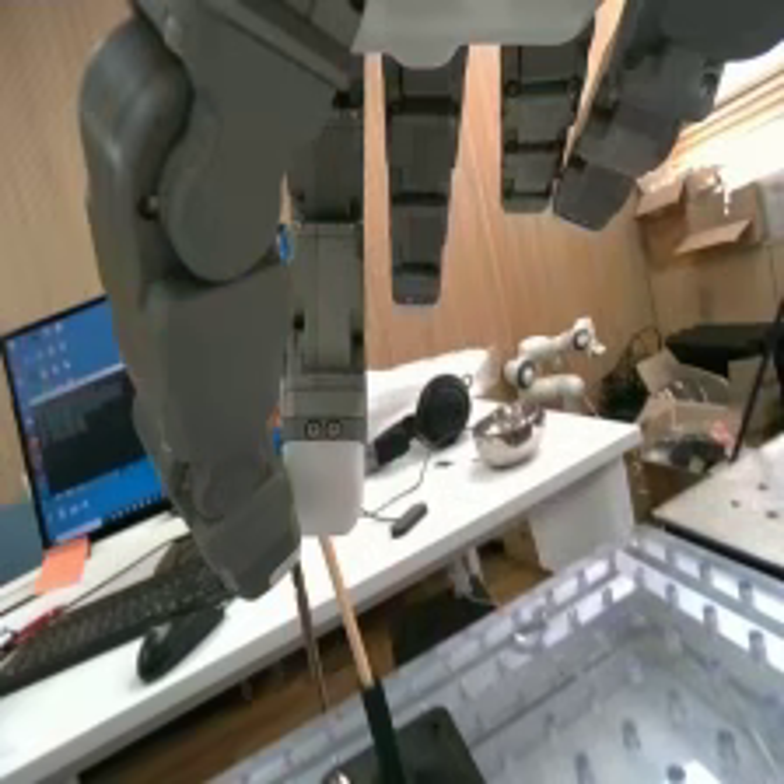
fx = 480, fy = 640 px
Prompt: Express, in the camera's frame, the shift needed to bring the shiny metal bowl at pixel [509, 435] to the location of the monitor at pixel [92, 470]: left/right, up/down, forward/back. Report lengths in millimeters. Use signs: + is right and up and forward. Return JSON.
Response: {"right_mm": -717, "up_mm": -60, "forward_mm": 159}

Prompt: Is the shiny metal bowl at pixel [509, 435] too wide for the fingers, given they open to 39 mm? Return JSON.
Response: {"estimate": true}

